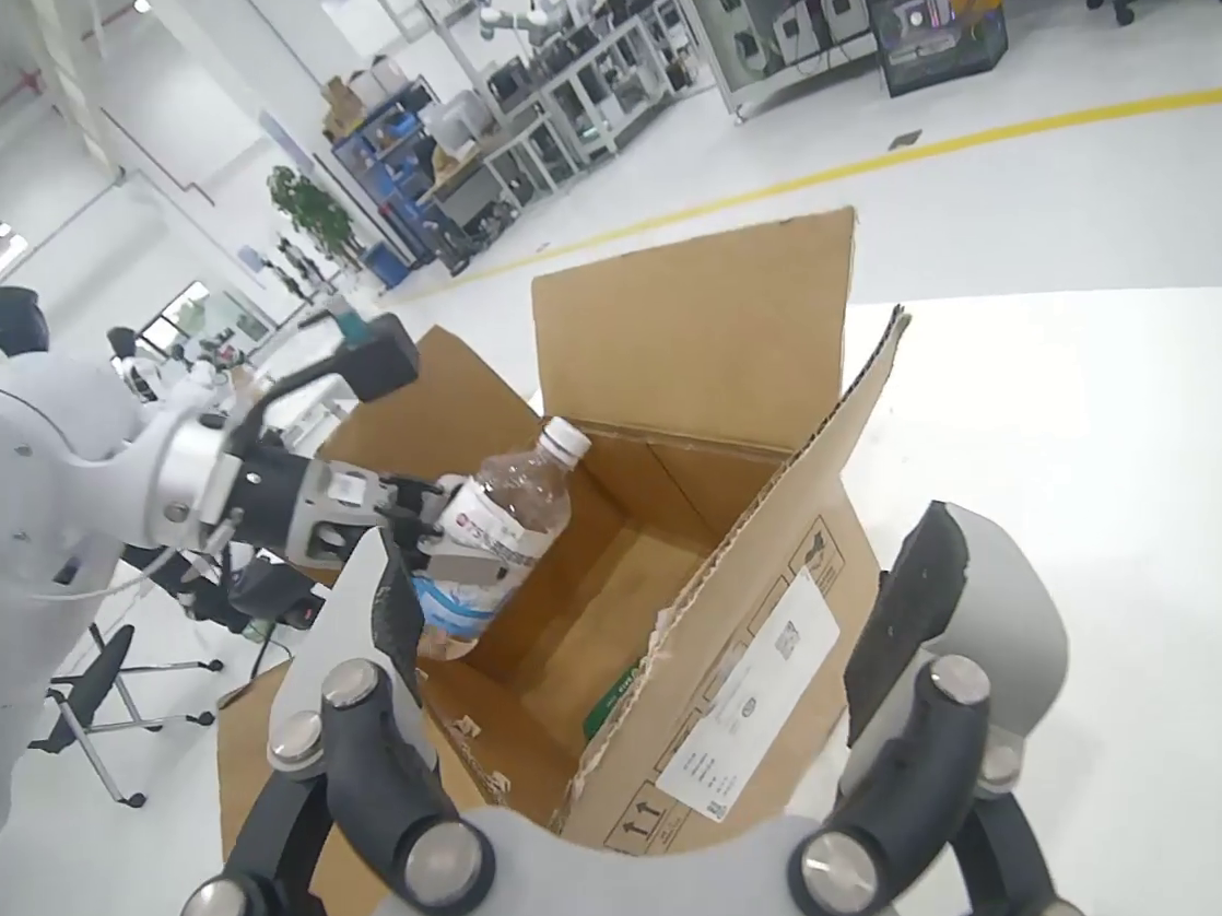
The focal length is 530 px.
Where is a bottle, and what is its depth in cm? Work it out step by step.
Position in the image: (515, 504)
Edges: (449, 504), (532, 568)
Apparent size = √((532 - 449)² + (568 - 504)²) = 105 px
Actual size ≈ 6.6 cm
Depth = focal length · actual size / apparent size = 530 · 6.6 / 105 = 33.3 cm
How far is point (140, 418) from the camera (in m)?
0.263
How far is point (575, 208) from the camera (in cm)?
413.5
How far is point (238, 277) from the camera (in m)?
5.179
